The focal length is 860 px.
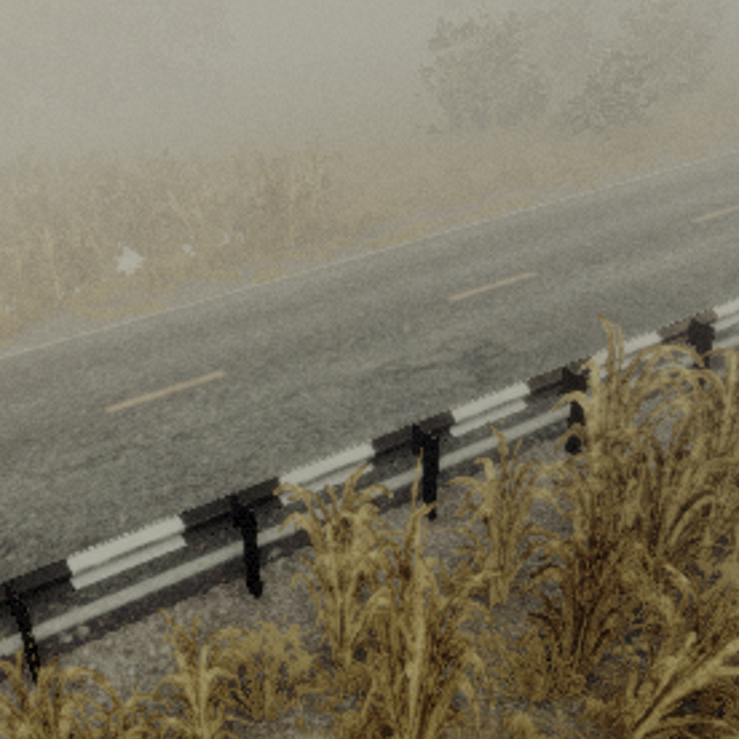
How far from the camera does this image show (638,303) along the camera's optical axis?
1348cm

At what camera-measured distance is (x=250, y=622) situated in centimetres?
690

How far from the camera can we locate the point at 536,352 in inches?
469

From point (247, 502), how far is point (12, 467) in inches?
139

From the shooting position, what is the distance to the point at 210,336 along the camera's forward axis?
42.8ft

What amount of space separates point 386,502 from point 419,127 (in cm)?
2411

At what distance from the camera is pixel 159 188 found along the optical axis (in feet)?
70.1

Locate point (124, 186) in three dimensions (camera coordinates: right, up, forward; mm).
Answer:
(-6026, 4409, 21084)

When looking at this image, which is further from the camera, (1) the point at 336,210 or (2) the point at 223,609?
(1) the point at 336,210

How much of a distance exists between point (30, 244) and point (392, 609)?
13.5 meters

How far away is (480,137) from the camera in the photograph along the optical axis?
29.2 m

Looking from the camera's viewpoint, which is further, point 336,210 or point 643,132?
point 643,132

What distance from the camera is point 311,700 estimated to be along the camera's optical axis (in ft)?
19.8

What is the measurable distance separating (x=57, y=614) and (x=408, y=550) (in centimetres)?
345

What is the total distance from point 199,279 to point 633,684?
513 inches

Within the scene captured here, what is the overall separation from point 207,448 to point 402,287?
20.3ft

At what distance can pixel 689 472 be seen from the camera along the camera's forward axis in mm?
6861

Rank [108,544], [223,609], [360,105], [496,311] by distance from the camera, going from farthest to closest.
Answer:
[360,105], [496,311], [223,609], [108,544]

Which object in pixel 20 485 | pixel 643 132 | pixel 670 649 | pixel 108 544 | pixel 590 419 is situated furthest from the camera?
pixel 643 132

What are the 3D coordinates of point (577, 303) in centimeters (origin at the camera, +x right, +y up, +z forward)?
(282, 82, 1354)

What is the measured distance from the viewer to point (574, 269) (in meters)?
15.2

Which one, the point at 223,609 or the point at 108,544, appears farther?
the point at 223,609
